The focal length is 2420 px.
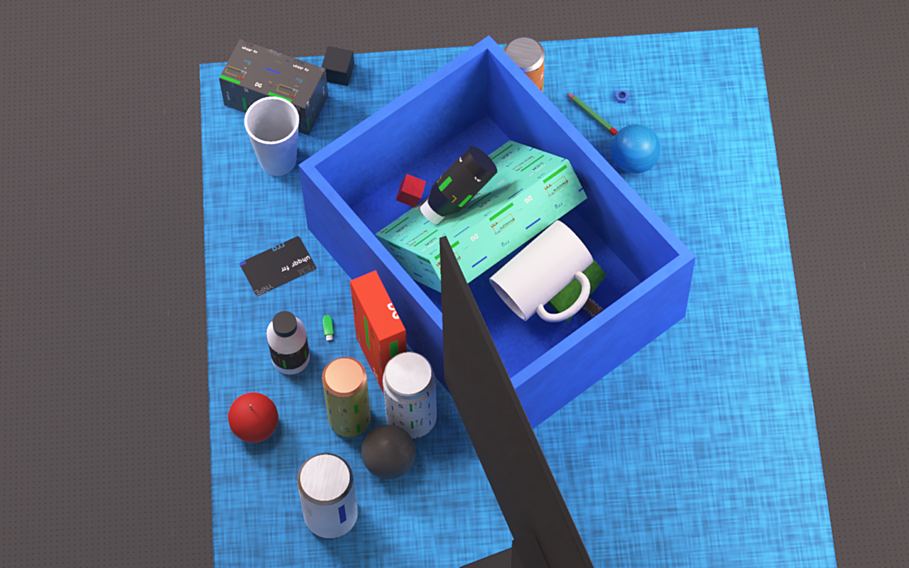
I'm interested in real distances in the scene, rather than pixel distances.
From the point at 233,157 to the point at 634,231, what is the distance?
0.553m

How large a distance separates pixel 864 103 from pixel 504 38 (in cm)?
61.3

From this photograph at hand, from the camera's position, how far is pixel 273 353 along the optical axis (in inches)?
118.18

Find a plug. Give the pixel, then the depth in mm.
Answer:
(328,327), 3063 mm

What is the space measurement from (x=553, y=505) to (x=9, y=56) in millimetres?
1937

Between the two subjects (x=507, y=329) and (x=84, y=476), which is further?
(x=84, y=476)

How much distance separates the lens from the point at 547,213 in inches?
118.15

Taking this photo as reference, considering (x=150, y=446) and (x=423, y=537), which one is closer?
(x=423, y=537)

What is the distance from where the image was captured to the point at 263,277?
3101 mm

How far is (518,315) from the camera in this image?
9.822 feet

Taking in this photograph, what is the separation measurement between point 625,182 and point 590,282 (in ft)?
0.460

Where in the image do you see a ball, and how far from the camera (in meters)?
(635,148), 3.110 meters

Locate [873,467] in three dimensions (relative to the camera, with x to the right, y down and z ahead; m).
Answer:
(0.649, 0.285, 3.750)

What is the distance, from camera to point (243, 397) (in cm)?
297.2

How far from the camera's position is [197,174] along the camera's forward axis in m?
3.990

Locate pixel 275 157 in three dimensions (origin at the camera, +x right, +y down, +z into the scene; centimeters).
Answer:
(-23.0, -16.3, 310.9)

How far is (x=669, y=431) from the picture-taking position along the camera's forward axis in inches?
118.19

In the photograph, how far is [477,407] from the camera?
107.54 inches

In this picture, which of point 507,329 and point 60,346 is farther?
point 60,346
